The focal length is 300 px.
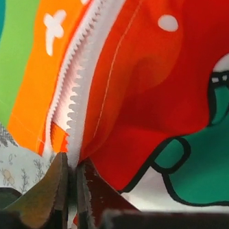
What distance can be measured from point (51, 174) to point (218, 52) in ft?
0.317

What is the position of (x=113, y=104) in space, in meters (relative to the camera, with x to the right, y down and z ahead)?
(-0.001, -0.005, 0.157)

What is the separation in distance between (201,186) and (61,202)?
3.92 inches

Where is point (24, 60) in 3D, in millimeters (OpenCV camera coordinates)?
(-68, -41, 219)

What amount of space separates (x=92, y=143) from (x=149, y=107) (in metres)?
0.039

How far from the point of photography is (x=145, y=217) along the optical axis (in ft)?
0.112

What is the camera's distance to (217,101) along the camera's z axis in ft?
0.495

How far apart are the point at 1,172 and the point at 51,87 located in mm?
130

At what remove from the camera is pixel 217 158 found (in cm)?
15.6

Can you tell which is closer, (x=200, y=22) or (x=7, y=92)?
(x=200, y=22)

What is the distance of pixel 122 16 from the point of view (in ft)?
0.524

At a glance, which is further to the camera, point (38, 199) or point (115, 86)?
point (115, 86)

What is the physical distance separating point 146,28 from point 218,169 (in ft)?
0.265

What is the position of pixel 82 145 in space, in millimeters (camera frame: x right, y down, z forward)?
(-16, 14, 139)

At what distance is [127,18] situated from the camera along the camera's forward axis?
159 millimetres

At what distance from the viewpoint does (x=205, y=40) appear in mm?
149

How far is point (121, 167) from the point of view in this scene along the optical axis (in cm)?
17.2

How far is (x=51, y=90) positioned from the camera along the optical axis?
20.7cm

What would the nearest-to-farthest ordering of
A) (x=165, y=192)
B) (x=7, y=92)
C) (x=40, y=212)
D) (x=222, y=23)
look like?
1. (x=40, y=212)
2. (x=222, y=23)
3. (x=165, y=192)
4. (x=7, y=92)

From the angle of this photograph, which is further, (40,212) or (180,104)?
(180,104)

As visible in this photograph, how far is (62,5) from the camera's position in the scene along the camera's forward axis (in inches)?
7.22

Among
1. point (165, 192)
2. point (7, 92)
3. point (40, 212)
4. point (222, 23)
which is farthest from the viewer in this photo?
point (7, 92)

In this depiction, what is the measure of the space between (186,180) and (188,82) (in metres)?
0.053
